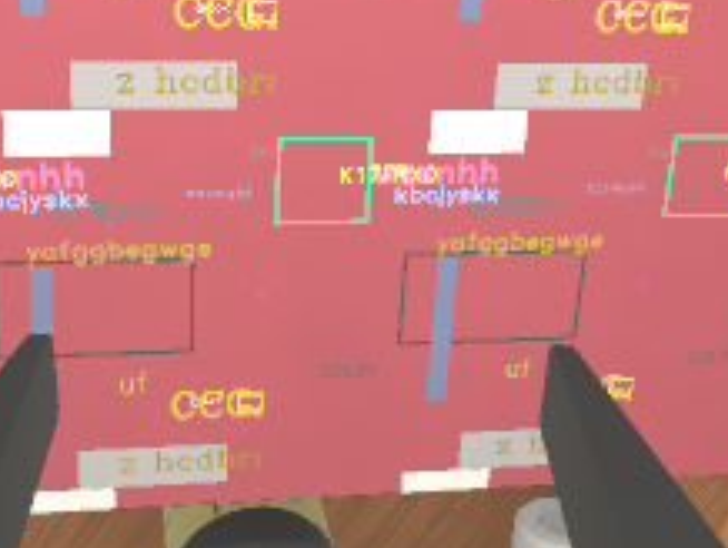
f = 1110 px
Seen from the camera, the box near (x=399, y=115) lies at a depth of 235 mm.
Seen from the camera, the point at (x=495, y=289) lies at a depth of 257 mm.
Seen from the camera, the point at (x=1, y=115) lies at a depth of 217 mm.
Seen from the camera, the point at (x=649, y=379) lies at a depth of 275 mm.
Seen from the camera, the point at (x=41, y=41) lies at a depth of 212 mm.
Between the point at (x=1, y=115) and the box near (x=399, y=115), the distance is 82 mm.
